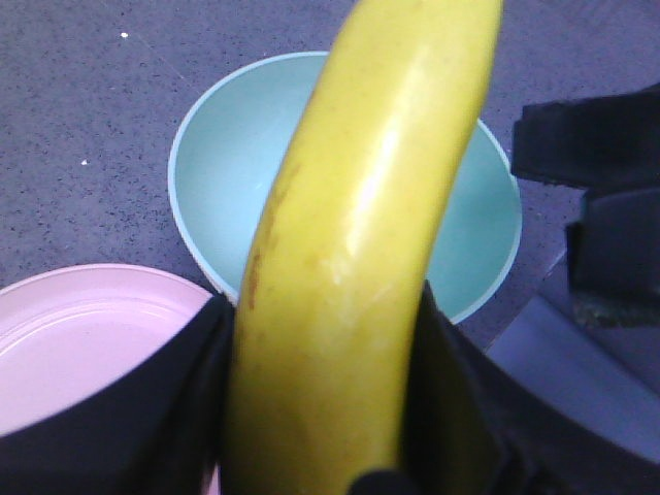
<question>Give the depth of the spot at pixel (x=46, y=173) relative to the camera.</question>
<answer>36.3 cm.</answer>
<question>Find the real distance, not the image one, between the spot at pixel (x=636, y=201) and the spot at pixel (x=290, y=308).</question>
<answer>7.7 cm.</answer>
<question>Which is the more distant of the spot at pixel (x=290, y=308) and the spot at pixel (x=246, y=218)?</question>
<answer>The spot at pixel (x=246, y=218).</answer>
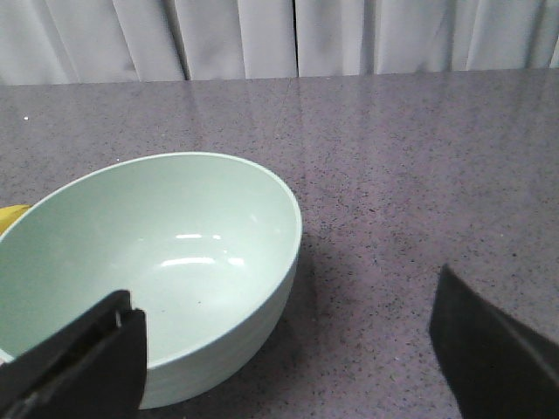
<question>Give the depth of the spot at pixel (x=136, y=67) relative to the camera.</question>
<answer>75.0 cm.</answer>
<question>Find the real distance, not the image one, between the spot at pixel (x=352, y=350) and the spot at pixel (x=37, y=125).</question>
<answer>58.7 cm.</answer>
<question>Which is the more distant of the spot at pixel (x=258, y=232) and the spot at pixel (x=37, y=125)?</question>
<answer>The spot at pixel (x=37, y=125).</answer>
